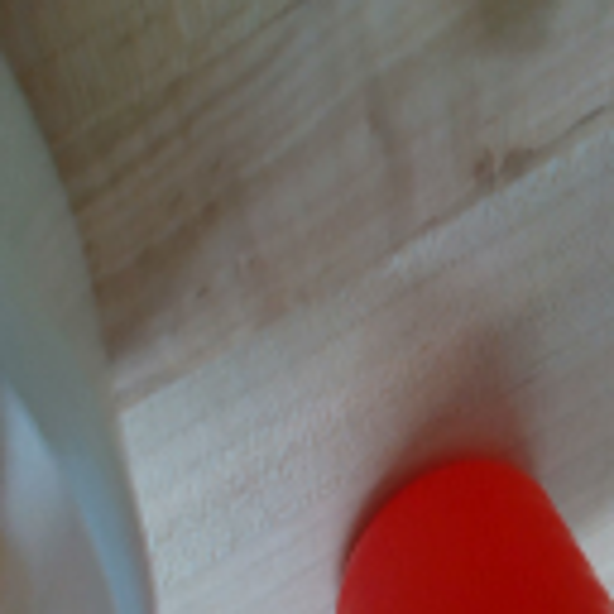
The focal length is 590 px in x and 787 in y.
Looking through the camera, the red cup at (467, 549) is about 4.3 inches away.
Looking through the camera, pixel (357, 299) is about 4.0 inches away.
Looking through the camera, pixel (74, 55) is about 3.0 inches away.
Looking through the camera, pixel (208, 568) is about 4.8 inches away.
